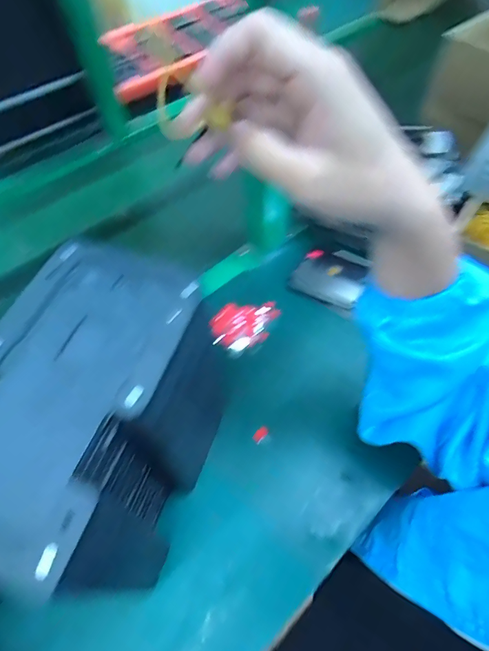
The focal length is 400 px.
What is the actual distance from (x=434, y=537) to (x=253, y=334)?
0.275 m

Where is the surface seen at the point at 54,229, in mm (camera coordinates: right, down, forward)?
(-302, -152, 629)

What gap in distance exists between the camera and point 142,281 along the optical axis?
26.8 centimetres

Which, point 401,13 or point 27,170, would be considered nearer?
point 27,170

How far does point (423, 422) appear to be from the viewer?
1.061ft

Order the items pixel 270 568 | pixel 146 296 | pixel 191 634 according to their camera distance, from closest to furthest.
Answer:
pixel 146 296 < pixel 191 634 < pixel 270 568

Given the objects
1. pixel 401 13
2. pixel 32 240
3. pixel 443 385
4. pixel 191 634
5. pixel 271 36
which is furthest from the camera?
pixel 401 13

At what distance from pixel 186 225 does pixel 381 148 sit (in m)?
0.411

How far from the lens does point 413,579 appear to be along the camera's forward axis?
1.047 ft

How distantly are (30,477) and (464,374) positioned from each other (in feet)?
0.943

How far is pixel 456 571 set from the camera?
289mm

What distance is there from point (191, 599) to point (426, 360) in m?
0.283

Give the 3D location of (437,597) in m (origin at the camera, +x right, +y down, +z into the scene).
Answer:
(0.144, 0.203, 0.295)

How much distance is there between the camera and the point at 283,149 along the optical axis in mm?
218

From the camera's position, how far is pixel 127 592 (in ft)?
1.087

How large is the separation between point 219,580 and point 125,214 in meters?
0.502

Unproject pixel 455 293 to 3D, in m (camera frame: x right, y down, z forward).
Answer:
(0.143, -0.022, 0.269)

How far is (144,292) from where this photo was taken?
0.261 meters

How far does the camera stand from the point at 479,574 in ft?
0.891

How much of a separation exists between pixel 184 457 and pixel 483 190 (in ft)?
1.582

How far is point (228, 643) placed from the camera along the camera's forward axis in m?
0.332

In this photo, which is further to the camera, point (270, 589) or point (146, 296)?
point (270, 589)
